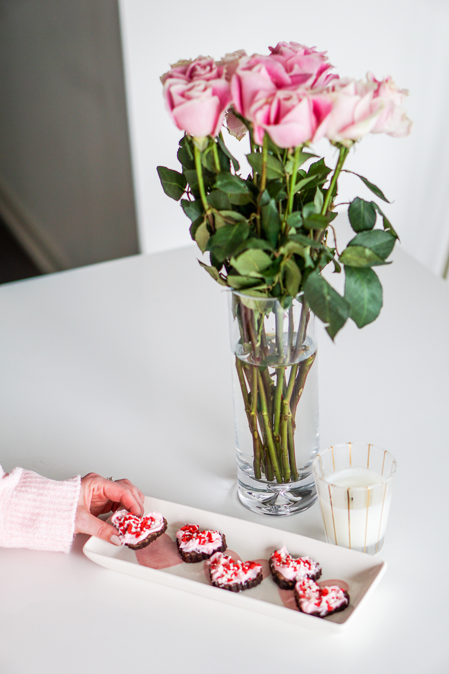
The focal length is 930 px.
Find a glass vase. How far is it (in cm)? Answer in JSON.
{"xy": [275, 402], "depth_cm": 106.0}
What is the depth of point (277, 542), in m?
1.07
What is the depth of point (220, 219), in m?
0.97
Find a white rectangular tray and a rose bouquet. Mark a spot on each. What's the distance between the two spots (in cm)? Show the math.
White rectangular tray: at (247, 550), depth ≈ 107.7 cm
Rose bouquet: at (279, 214), depth ≈ 95.1 cm
Offset in the image plane ≈ 37.2 cm
Depth offset = 107.7 − 95.1 = 12.6 cm
Straight-line distance = √(offset in the image plane² + depth offset²) = √(37.2² + 12.6²) = 39.3 cm
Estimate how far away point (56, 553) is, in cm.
110.0
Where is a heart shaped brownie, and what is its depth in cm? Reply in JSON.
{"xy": [233, 573], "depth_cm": 102.1}
